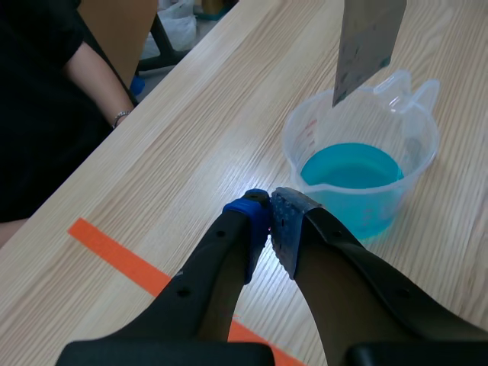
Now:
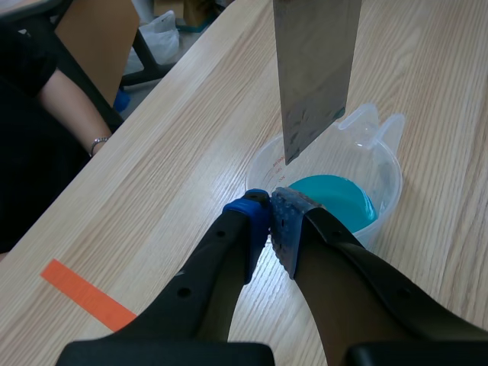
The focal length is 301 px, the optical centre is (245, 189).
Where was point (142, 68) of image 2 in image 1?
[158, 53]
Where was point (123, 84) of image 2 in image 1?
[139, 68]
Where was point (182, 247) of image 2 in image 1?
[207, 210]
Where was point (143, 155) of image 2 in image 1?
[169, 124]
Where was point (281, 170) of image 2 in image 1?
[312, 133]
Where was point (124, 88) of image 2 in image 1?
[139, 73]
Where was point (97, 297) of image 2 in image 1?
[123, 254]
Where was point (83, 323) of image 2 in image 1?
[109, 277]
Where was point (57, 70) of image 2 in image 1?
[84, 43]
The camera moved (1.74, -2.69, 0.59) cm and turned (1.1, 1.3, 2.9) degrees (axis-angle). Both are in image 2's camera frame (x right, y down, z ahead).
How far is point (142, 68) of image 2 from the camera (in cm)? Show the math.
Match in image 1: (158, 53)
Lens distortion: small
Without the rotation = (158, 53) rotated by (-1.1, -1.3, -2.9) degrees = (145, 64)
Shift in y = 64 - 68 = -4 px, too small to triangulate
Depth ≈ 177.6 cm
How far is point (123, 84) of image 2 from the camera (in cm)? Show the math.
Match in image 1: (139, 68)
Lens distortion: small
Without the rotation = (139, 68) rotated by (-1.1, -1.3, -2.9) degrees = (126, 79)
Shift in y = 79 - 84 = -5 px, too small to triangulate
Depth ≈ 177.8 cm
